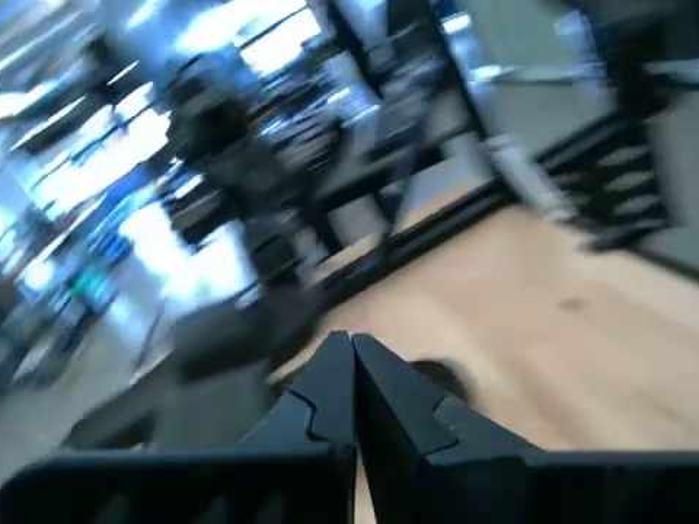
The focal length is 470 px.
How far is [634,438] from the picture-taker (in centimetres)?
35.9

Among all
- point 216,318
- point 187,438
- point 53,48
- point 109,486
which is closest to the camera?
point 109,486

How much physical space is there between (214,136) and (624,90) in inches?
24.31

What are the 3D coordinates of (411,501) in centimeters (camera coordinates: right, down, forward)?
(0.9, 3.4, 6.6)

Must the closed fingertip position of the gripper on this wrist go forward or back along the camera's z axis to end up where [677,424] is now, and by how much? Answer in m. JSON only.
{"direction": "forward", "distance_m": 0.244}

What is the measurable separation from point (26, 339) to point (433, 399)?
15.116 feet

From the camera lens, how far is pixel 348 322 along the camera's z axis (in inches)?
26.58

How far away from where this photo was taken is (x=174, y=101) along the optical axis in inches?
17.57

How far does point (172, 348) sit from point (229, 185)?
0.15 m

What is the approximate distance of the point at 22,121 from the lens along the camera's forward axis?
3.44 meters

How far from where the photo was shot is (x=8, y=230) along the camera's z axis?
355.1 centimetres

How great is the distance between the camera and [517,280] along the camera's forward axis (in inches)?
22.73

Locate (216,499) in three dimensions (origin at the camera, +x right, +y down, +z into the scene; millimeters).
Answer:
(-10, 18, 35)

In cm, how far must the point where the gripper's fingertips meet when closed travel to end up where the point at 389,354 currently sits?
1.9

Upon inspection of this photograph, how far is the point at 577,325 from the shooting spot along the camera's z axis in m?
0.47

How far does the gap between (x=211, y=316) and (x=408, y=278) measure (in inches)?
14.31

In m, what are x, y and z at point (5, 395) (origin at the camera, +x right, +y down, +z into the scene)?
(-2.904, 1.125, 3.698)

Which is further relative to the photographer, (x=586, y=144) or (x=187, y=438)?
(x=586, y=144)

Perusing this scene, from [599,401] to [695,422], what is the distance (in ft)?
0.20

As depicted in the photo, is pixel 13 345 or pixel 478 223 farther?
pixel 13 345

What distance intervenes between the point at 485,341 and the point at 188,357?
30.9cm

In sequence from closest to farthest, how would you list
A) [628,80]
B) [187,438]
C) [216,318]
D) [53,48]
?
[187,438], [216,318], [628,80], [53,48]

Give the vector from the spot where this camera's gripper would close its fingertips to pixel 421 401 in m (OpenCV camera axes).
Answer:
(0.010, 0.001, -0.037)

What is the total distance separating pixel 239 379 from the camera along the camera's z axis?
290 mm

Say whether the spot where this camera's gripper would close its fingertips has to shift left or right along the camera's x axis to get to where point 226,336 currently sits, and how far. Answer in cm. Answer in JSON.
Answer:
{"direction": "left", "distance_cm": 10.1}

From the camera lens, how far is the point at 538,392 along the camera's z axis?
0.43 m

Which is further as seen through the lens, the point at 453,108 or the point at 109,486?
the point at 453,108
